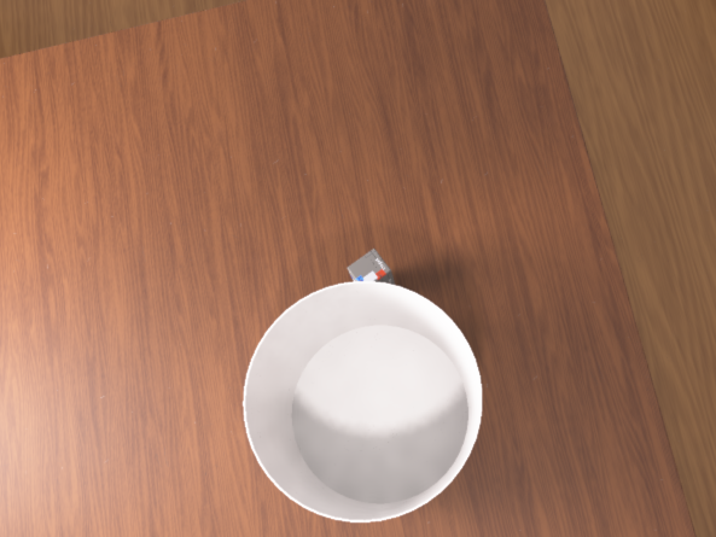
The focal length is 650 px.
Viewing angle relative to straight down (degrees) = 19 deg
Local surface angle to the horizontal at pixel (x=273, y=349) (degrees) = 89 deg
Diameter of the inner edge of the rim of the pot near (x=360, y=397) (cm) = 17.5 centimeters
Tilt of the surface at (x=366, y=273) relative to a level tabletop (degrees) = 0 deg
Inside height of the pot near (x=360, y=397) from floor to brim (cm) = 14.0 centimeters
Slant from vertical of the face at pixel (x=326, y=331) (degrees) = 2 deg
